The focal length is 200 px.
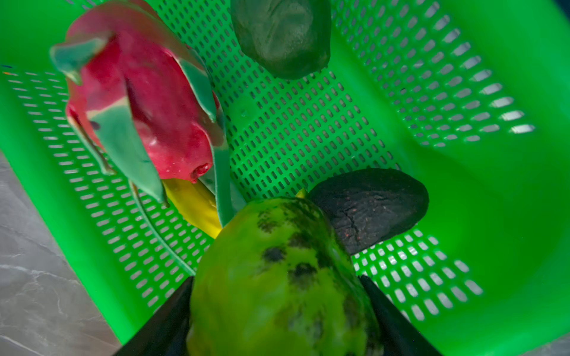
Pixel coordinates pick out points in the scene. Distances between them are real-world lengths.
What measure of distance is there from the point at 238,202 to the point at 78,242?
11.0cm

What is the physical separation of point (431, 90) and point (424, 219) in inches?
3.40

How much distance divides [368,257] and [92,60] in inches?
8.37

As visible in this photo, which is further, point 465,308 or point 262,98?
point 262,98

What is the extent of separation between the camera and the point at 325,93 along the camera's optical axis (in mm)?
179

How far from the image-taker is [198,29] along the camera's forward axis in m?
0.199

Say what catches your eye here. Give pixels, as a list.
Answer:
- light-green fruit (278, 240)

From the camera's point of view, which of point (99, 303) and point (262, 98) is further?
point (262, 98)

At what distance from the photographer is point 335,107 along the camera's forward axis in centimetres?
17.9

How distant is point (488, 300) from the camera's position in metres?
0.094

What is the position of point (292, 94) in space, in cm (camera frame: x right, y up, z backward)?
(1.3, 6.7, -18.5)

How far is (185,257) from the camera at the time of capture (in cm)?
18.2

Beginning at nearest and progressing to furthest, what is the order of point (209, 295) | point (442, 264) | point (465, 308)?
point (209, 295)
point (465, 308)
point (442, 264)

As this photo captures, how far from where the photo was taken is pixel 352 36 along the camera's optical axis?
0.152 metres

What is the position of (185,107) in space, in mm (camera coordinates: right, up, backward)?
(-61, 40, -132)

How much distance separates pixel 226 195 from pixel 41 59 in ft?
0.646

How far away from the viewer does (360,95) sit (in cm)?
17.1

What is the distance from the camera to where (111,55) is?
0.371ft
